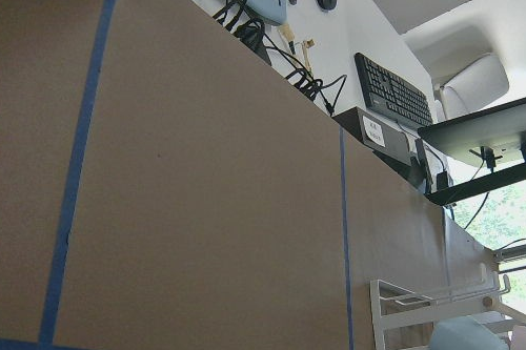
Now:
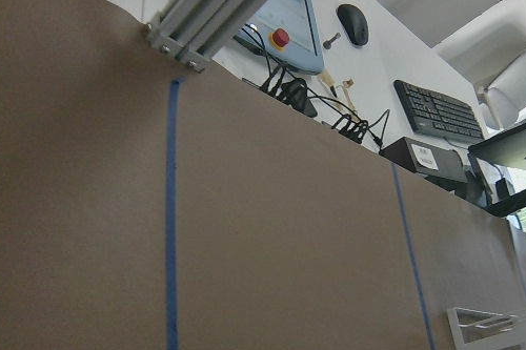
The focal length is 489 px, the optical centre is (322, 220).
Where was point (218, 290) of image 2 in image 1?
[127, 211]
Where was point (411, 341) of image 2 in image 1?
[329, 304]
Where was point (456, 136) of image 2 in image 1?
[407, 121]
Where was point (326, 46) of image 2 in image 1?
[291, 1]
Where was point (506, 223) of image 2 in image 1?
[441, 210]
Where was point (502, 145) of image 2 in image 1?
[450, 131]
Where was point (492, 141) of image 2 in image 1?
[441, 126]
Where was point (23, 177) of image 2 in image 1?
out of view
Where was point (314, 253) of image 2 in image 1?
[241, 197]
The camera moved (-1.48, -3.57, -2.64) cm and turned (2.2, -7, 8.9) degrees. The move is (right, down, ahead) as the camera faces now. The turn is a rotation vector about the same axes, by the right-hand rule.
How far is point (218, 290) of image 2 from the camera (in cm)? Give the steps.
In image 1: (127, 211)
Lens distortion: small
With the camera's turn undone = (127, 211) rotated by (-2.2, 7, -8.9) degrees = (195, 254)
Parallax in y = 254 - 290 = -36 px
Pixels from centre = 254 - 220 = 34 px
Depth = (focal length * move down - pixels from centre * move ahead) / parallax = (489 * (-3.57) - 34 * (-2.64)) / (-36) = (-1745.73 - (-89.76)) / (-36) = -1655.97 / (-36) = 46.0 cm
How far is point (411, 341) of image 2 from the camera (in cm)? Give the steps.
In image 1: (329, 304)
Lens distortion: small
With the camera's turn undone = (329, 304) rotated by (-2.2, 7, -8.9) degrees = (404, 318)
Parallax in y = 318 - 341 = -23 px
Pixels from centre = 318 - 220 = 98 px
Depth = (focal length * move down - pixels from centre * move ahead) / parallax = (489 * (-3.57) - 98 * (-2.64)) / (-23) = (-1745.73 - (-258.72)) / (-23) = -1487.01 / (-23) = 64.7 cm
